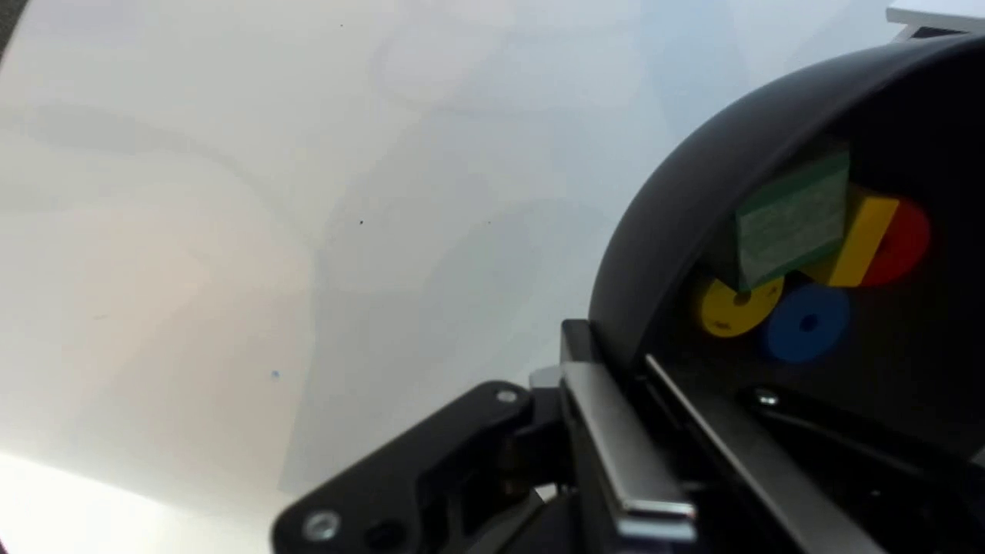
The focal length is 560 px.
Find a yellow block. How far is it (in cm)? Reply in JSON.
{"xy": [839, 270], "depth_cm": 17.0}
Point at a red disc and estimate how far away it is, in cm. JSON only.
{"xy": [904, 243], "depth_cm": 17.9}
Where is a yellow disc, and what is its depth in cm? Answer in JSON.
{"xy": [733, 310], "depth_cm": 18.3}
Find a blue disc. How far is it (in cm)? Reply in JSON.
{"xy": [809, 318], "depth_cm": 19.9}
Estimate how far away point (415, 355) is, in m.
0.391
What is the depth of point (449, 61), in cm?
30.0
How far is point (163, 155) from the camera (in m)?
0.268
